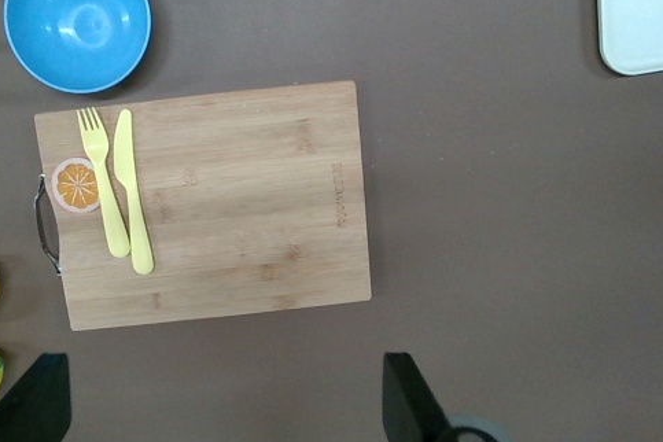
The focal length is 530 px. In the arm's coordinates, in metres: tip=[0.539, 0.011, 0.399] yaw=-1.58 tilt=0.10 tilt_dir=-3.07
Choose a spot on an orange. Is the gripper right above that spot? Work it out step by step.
Orange: pixel (74, 185)
Where the gripper would land: (248, 153)
Error right in the image ≈ -0.179 m
Error up in the image ≈ -0.030 m
Image right, in the arm's axes = (cos(yaw), sin(yaw)) = (cos(-1.58), sin(-1.58)) = (-0.009, -1.000)
Image up, in the arm's axes = (-sin(yaw), cos(yaw)) = (1.000, -0.009)
Move = error right · image right + error up · image up = -0.179 · (-0.009, -1.000) + (-0.030) · (1.000, -0.009) = (-0.028, 0.179) m
Goal = tip + move = (0.539, 0.011) + (-0.028, 0.179) = (0.511, 0.190) m
Length of the move = √((-0.028)² + 0.179²) = 0.181 m
Lined up (within 0.02 m)? 0.181 ≥ 0.02, so no
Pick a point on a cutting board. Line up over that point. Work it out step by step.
Cutting board: pixel (251, 175)
Where the gripper would land: (248, 153)
Error right in the image ≈ 0.003 m
Error up in the image ≈ -0.023 m
Image right, in the arm's axes = (cos(yaw), sin(yaw)) = (cos(-1.58), sin(-1.58)) = (-0.009, -1.000)
Image up, in the arm's axes = (-sin(yaw), cos(yaw)) = (1.000, -0.009)
Move = error right · image right + error up · image up = 0.003 · (-0.009, -1.000) + (-0.023) · (1.000, -0.009) = (-0.023, -0.003) m
Goal = tip + move = (0.539, 0.011) + (-0.023, -0.003) = (0.516, 0.008) m
Length of the move = √((-0.023)² + (-0.003)²) = 0.023 m
Lined up already (within 0.02 m)? 0.023 ≥ 0.02, so no
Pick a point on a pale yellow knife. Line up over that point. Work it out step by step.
Pale yellow knife: pixel (124, 140)
Where the gripper would land: (248, 153)
Error right in the image ≈ -0.126 m
Error up in the image ≈ 0.016 m
Image right, in the arm's axes = (cos(yaw), sin(yaw)) = (cos(-1.58), sin(-1.58)) = (-0.009, -1.000)
Image up, in the arm's axes = (-sin(yaw), cos(yaw)) = (1.000, -0.009)
Move = error right · image right + error up · image up = -0.126 · (-0.009, -1.000) + 0.016 · (1.000, -0.009) = (0.017, 0.126) m
Goal = tip + move = (0.539, 0.011) + (0.017, 0.126) = (0.556, 0.137) m
Length of the move = √(0.017² + 0.126²) = 0.127 m
Lined up already (within 0.02 m)? 0.127 ≥ 0.02, so no
